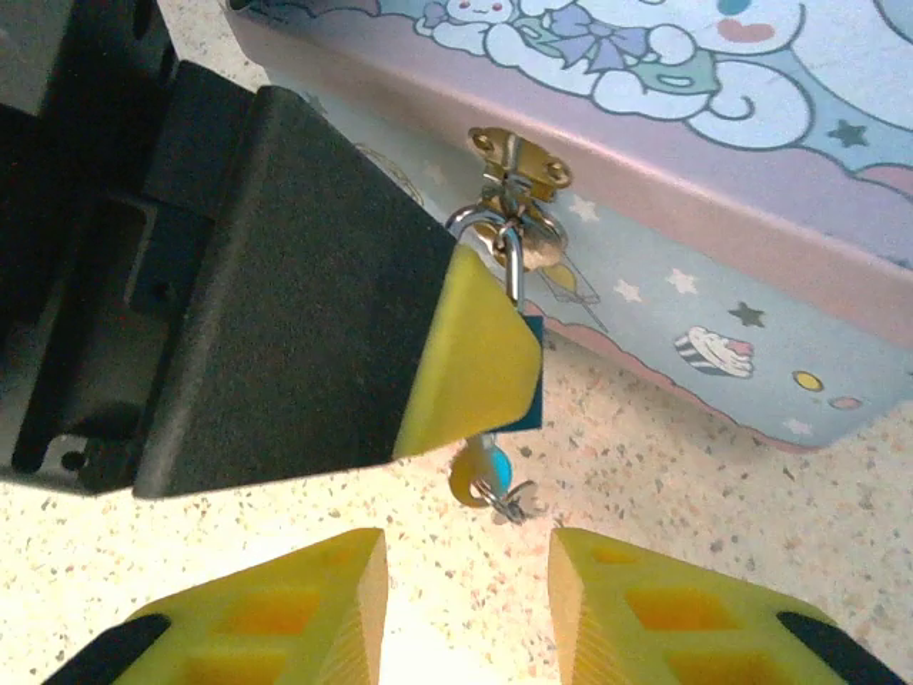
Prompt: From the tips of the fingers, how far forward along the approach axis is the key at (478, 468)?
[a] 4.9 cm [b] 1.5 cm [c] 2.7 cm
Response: c

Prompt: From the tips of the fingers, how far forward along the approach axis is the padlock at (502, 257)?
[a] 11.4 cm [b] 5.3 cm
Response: b

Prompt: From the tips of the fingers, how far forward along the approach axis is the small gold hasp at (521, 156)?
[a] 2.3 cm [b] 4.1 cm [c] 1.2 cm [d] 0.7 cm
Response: b

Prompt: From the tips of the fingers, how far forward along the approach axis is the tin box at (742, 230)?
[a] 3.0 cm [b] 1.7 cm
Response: b

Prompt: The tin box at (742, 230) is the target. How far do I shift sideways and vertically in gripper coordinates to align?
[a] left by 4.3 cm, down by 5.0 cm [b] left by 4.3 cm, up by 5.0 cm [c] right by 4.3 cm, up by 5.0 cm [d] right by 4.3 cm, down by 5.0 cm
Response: c

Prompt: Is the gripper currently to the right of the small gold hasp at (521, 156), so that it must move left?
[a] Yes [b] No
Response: b

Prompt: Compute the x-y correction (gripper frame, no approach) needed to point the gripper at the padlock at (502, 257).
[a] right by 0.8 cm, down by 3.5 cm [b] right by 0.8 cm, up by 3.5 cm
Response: b

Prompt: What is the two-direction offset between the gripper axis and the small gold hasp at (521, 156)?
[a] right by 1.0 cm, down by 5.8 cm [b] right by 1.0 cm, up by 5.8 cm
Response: b

